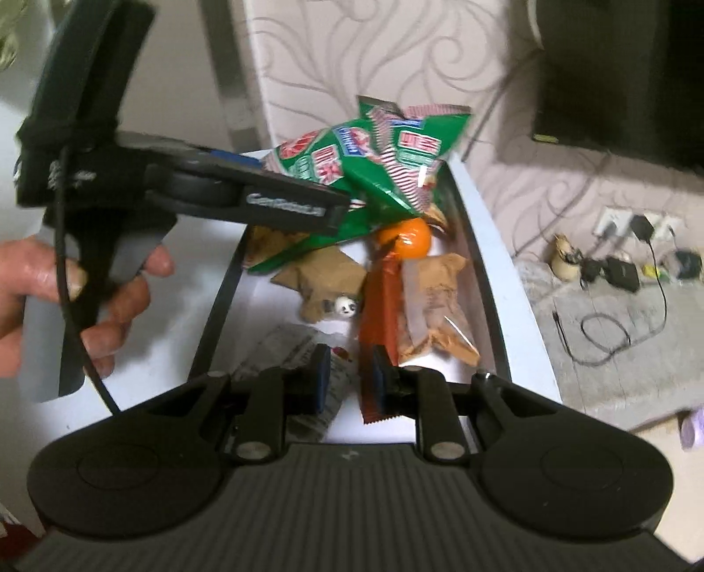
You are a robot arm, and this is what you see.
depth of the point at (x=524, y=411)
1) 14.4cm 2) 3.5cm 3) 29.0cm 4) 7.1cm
4
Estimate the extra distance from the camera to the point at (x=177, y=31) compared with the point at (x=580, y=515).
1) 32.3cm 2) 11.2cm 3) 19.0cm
1
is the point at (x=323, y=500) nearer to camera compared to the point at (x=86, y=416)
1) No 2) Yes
2
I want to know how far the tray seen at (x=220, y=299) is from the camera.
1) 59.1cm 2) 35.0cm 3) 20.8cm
3
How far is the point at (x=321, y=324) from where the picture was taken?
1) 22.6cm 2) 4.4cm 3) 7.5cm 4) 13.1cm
1
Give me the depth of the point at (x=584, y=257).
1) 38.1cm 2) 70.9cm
2
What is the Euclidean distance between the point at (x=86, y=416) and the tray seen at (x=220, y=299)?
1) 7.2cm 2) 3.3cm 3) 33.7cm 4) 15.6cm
4
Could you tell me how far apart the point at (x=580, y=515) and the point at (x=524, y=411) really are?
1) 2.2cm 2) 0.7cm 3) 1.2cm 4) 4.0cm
4
